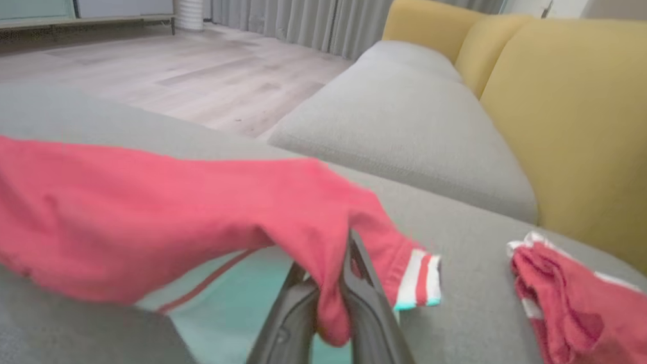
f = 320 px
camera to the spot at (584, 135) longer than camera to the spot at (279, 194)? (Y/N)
Y
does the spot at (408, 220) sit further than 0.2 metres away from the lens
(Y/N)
Y
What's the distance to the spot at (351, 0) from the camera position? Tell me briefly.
About 3.402 metres from the camera.
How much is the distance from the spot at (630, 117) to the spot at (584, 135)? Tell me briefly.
I get 0.096 metres.
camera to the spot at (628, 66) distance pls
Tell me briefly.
Roughly 0.530 metres.
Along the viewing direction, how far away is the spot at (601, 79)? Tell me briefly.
The depth is 0.586 metres.
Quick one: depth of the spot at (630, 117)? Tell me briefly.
It's about 0.479 metres away.
